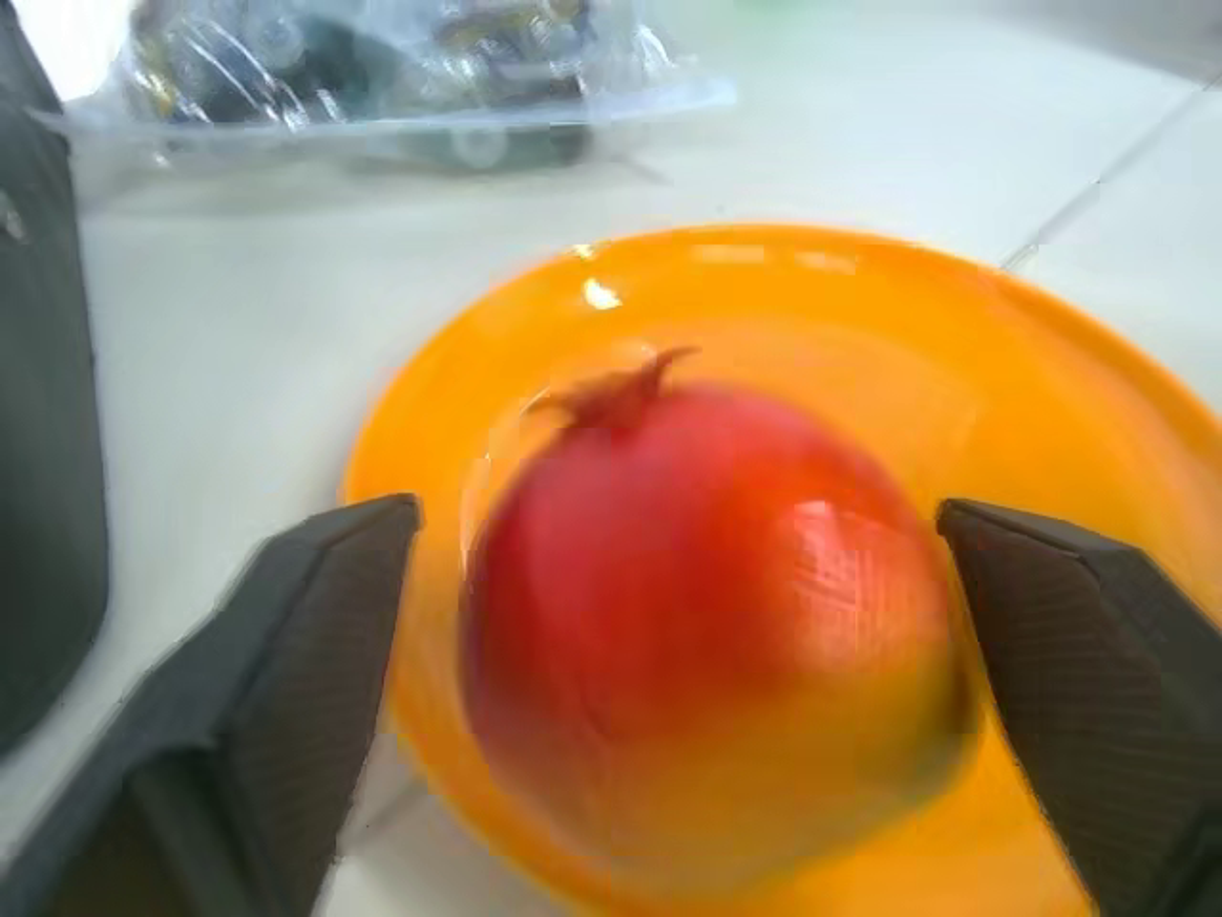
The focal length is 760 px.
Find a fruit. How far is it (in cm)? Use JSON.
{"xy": [715, 686], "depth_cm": 7.8}
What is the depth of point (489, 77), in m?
0.31
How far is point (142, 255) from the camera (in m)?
0.30
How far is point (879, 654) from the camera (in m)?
0.08
